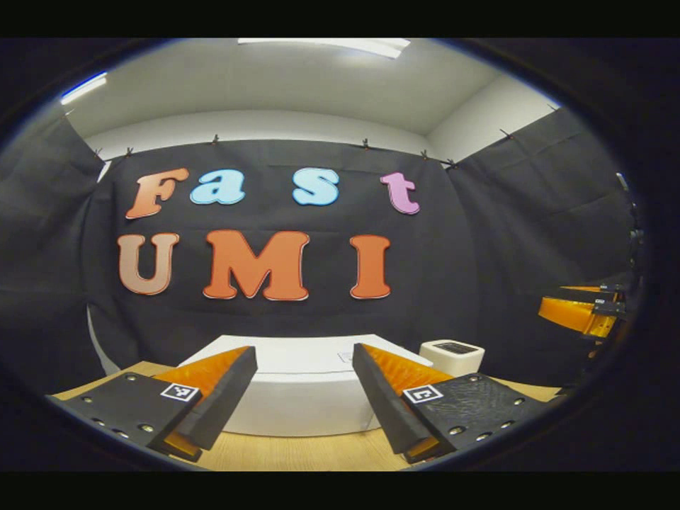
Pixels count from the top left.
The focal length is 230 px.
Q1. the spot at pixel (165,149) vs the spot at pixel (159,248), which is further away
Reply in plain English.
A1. The spot at pixel (165,149) is the farther one.

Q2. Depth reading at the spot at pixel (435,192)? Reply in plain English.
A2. Around 0.922 m.

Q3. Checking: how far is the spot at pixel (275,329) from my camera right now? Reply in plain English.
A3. The camera is 0.722 m from the spot at pixel (275,329).

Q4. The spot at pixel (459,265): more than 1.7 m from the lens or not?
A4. no

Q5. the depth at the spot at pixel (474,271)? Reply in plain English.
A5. About 0.795 m from the camera.

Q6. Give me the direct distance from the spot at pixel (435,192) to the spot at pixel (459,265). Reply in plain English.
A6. Estimated: 0.376 m.

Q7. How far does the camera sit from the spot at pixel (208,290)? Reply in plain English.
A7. Close to 0.724 m.

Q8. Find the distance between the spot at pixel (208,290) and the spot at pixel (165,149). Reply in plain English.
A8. Approximately 0.908 m.

